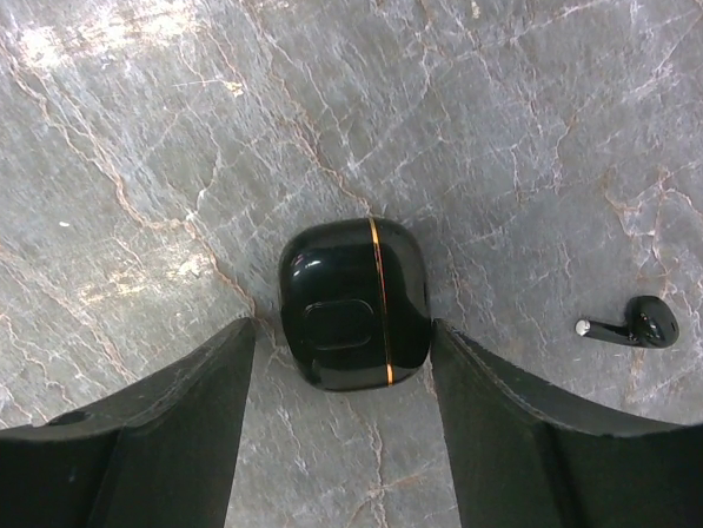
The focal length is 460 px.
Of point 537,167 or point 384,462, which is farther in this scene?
point 384,462

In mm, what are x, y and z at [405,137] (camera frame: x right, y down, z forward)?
(17, -39, 141)

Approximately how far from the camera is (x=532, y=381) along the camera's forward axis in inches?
3.76

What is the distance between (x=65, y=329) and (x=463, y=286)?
13.2cm

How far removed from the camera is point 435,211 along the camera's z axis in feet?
0.485

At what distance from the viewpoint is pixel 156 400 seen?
8.6 centimetres

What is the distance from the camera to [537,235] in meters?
0.153

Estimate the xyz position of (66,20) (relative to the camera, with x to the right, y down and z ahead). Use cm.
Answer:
(-7.8, -6.7, 12.5)

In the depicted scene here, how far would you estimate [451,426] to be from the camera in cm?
12.5

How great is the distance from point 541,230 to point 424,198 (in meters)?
0.041

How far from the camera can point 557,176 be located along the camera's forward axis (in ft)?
0.487

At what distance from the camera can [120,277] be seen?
144 millimetres

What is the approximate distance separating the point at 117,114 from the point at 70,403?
97 mm

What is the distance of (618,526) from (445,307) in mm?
103

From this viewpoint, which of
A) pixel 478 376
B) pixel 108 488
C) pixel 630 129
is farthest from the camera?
pixel 630 129

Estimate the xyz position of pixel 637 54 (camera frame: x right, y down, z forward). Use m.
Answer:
(0.088, -0.064, 0.141)

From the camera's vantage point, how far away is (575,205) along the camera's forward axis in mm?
152

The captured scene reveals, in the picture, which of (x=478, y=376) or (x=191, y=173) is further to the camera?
(x=191, y=173)

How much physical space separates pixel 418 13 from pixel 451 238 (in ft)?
0.222

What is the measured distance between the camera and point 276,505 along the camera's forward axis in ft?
0.562

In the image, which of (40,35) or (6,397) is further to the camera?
(6,397)

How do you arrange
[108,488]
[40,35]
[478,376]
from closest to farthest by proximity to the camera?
[108,488] < [478,376] < [40,35]

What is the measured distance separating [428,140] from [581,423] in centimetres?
9.5
